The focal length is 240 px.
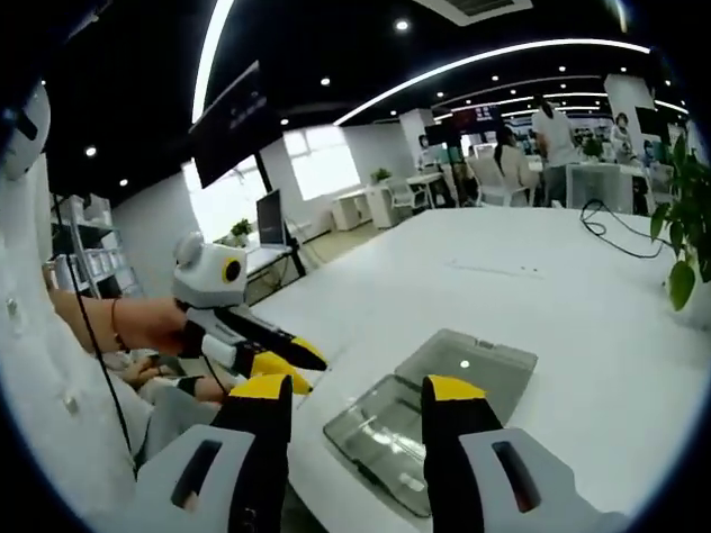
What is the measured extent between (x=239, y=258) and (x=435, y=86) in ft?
18.80

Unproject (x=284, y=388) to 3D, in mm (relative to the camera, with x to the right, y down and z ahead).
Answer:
(-31, 52, 89)

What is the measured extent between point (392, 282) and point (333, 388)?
343 millimetres

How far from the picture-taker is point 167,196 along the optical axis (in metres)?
3.51

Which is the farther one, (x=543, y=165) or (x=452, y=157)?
(x=452, y=157)

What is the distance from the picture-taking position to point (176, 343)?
19.8cm

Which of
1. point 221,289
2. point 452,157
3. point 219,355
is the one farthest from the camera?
point 452,157

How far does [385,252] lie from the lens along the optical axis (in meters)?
0.86

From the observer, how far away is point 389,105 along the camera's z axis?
189.86 inches

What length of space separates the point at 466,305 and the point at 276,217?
789mm

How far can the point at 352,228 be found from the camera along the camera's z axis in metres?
5.08

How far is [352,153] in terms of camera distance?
5.51m

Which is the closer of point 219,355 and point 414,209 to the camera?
point 219,355

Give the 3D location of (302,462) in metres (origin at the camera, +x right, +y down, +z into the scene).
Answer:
(-0.070, 0.252, 0.223)

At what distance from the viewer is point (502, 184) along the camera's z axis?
66.91 inches

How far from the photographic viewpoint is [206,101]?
2.13 m

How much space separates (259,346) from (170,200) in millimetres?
5141

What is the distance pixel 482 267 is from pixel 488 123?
2379 mm

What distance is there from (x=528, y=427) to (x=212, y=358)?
334 mm

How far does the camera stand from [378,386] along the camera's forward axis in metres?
0.27

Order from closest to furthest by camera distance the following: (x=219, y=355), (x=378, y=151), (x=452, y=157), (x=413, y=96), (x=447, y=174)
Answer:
(x=219, y=355)
(x=452, y=157)
(x=447, y=174)
(x=413, y=96)
(x=378, y=151)

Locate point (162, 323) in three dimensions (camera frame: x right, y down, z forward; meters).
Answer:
(-0.205, 0.059, 0.186)

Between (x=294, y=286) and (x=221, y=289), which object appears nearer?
(x=221, y=289)
